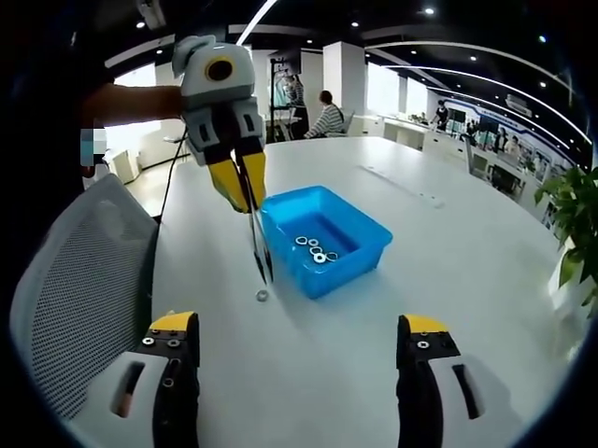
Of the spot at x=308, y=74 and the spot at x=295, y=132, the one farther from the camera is the spot at x=308, y=74.
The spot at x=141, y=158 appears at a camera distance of 3140 millimetres.
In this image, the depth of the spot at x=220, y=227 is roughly 329 millimetres.
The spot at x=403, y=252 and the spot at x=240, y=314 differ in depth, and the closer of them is the spot at x=240, y=314.
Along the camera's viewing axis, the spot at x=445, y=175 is 605 millimetres out.
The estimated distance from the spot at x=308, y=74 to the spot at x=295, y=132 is 2459 millimetres.
